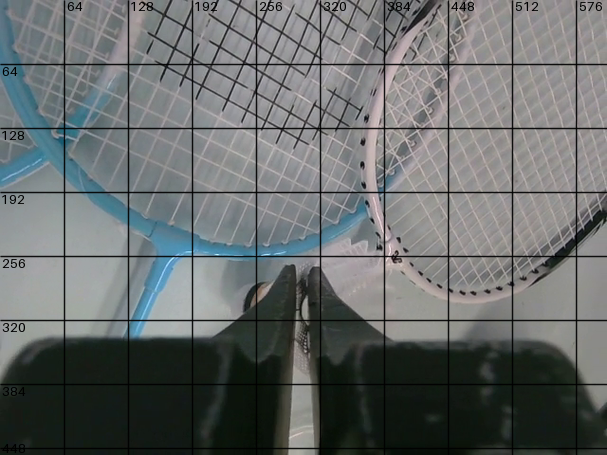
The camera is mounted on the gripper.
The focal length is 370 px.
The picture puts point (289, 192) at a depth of 18.4 centimetres.
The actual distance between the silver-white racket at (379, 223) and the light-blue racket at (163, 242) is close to 10.7 centimetres.
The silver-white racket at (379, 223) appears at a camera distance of 19.3 centimetres.
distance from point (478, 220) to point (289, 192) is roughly 12.3 centimetres
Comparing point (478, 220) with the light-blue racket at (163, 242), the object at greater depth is point (478, 220).
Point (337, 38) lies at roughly 16.8 centimetres from the camera.
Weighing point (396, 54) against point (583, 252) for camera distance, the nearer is point (396, 54).
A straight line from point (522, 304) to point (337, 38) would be 22.0 centimetres long.
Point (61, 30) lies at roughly 14.0 centimetres from the camera.
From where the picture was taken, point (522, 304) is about 26.4 centimetres away.
